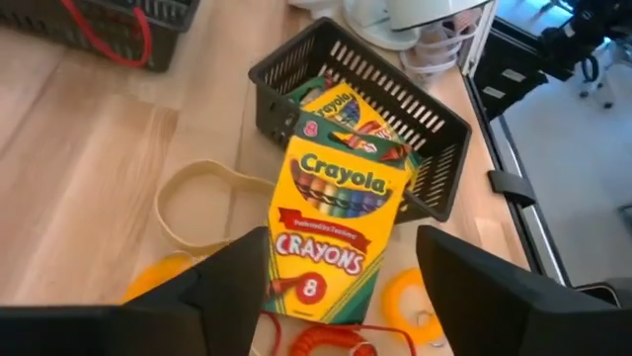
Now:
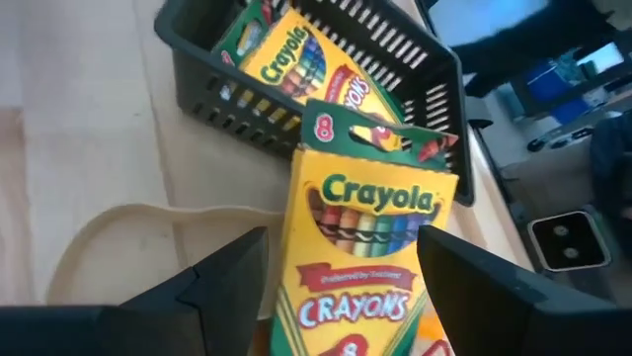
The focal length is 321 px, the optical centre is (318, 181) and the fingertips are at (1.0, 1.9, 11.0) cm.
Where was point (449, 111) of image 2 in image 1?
[452, 161]
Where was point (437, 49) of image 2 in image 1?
[452, 119]
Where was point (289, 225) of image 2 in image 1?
[278, 180]
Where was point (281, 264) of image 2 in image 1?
[269, 204]
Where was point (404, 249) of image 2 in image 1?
[360, 217]
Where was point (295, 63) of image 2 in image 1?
[336, 113]
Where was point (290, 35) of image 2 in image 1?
[338, 96]
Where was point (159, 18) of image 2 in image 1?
[253, 68]
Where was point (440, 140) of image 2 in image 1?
[399, 149]
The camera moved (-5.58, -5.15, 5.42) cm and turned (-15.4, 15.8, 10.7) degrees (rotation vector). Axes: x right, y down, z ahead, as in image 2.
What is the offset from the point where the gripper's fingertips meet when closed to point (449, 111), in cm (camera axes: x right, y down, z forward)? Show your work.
In image 1: (452, 161)
Lens distortion: small
Corrected for the turn = (452, 161) rotated by (15.4, -15.8, -10.7) degrees = (348, 59)
Parallax in x = 348 - 449 = -101 px
Pixels from centre = 348 - 318 = 30 px
Depth = (focal length * move right - pixels from centre * move ahead) / parallax = (321 * (-5.58) - 30 * 5.42) / (-101) = (-1791.18 - 162.6) / (-101) = -1953.78 / (-101) = 19.3 cm
Right of the camera = (x - centre x) * depth / focal length = (449 - 318) * 19.3 / 321 = 7.9 cm
Down from the camera = (y - centre y) * depth / focal length = (111 - 181) * 19.3 / 321 = -4.2 cm
From the fingertips = (right, down, depth) - fingertips = (7.9, -4.2, 19.3) - (1.0, 1.9, 11.0) = (6.9, -6.1, 8.3) cm
Is that point where the fingertips would close? no
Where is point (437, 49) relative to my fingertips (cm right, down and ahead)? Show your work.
In image 1: (452, 119)
Lens distortion: small
Corrected for the turn = (452, 119) rotated by (15.4, -15.8, -10.7) degrees = (343, 13)
Parallax in x = 343 - 437 = -94 px
Pixels from centre = 343 - 318 = 25 px
Depth = (focal length * move right - pixels from centre * move ahead) / parallax = (321 * (-5.58) - 25 * 5.42) / (-94) = (-1791.18 - 135.5) / (-94) = -1926.68 / (-94) = 20.5 cm
Right of the camera = (x - centre x) * depth / focal length = (437 - 318) * 20.5 / 321 = 7.6 cm
Down from the camera = (y - centre y) * depth / focal length = (49 - 181) * 20.5 / 321 = -8.4 cm
From the fingertips = (right, down, depth) - fingertips = (7.6, -8.4, 20.5) - (1.0, 1.9, 11.0) = (6.6, -10.3, 9.5) cm
Is that point where the fingertips would close? no
